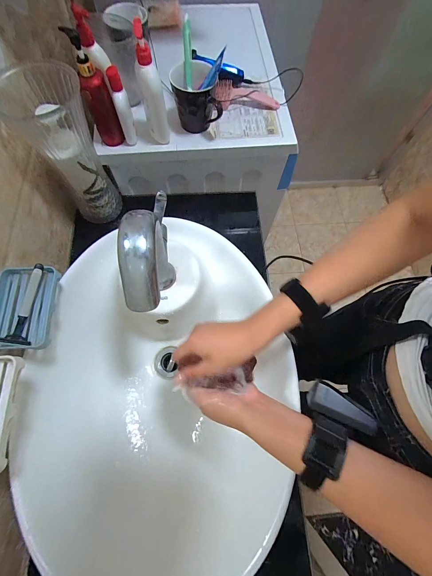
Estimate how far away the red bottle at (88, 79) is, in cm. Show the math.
Edges: (72, 28), (114, 147)
Physical size ≈ 24.7 cm
Size in the image = √((114 − 72)² + (147 − 28)²) = 126 px
Focal length ≈ 260 px
Distance = focal length × physical size ÷ size in the image = 260 × 24.7 ÷ 126 = 51.0 cm
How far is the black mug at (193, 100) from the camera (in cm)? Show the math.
Edges: (181, 63), (200, 133)
Physical size ≈ 16.1 cm
Size in the image = √((200 − 181)² + (133 − 63)²) = 73 px
Distance = focal length × physical size ÷ size in the image = 260 × 16.1 ÷ 73 = 57.3 cm
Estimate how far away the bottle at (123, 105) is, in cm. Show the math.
Edges: (110, 65), (133, 145)
Physical size ≈ 17.2 cm
Size in the image = √((133 − 110)² + (145 − 65)²) = 83 px
Distance = focal length × physical size ÷ size in the image = 260 × 17.2 ÷ 83 = 53.9 cm
